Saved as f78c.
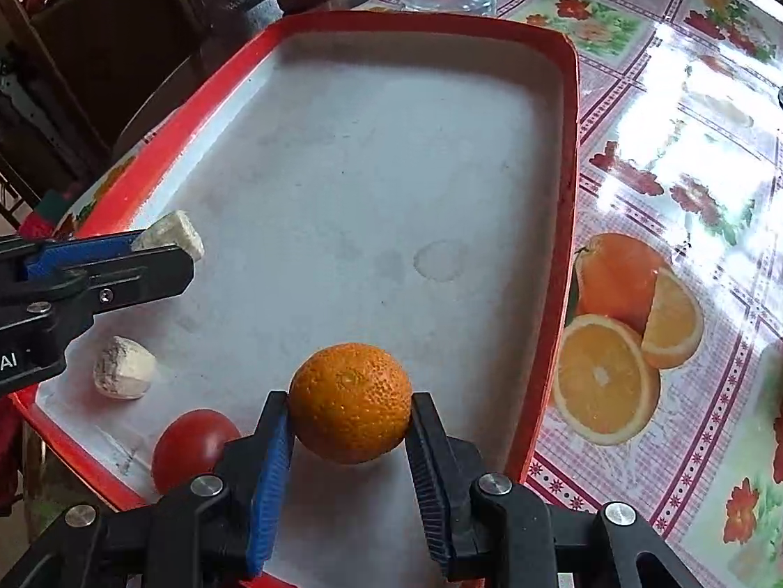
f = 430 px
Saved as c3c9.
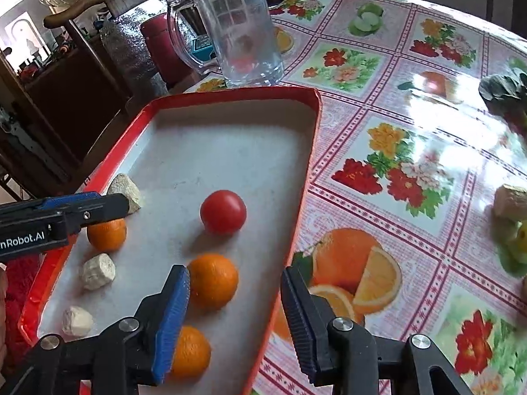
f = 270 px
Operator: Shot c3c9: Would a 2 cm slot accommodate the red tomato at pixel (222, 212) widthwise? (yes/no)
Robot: No
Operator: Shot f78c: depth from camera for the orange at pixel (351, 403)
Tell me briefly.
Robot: Estimated at 10.4 cm.
